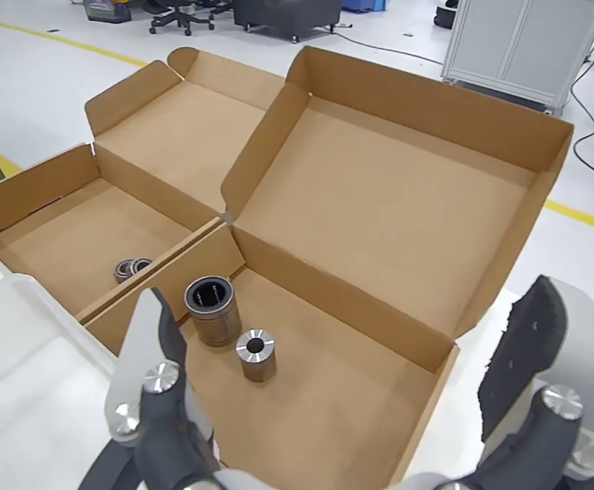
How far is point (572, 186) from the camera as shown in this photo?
1651 mm

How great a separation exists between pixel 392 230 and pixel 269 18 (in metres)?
3.56

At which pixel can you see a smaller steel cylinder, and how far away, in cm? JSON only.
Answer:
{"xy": [255, 352], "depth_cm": 37.1}

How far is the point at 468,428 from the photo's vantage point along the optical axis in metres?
0.32

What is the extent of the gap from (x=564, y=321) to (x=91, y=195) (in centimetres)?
68.1

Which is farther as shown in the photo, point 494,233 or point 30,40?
point 30,40

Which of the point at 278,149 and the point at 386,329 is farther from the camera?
the point at 278,149

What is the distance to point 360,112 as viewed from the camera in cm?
44.0

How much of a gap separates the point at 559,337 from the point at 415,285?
0.950 ft

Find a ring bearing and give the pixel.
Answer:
(135,268)

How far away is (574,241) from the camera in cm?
135.3

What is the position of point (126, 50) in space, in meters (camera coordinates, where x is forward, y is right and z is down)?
(2.941, -1.339, -1.517)

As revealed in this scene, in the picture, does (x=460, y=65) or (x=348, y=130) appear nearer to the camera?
(x=348, y=130)

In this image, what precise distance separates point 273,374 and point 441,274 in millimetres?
212

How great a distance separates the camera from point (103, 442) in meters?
0.34

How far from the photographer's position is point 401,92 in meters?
0.39

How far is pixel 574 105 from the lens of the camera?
242.1 centimetres

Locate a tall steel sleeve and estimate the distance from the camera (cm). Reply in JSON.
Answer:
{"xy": [211, 308], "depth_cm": 36.3}

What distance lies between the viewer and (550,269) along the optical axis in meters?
1.25

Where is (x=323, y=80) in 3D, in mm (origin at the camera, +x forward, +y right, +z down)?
(446, 31, -206)
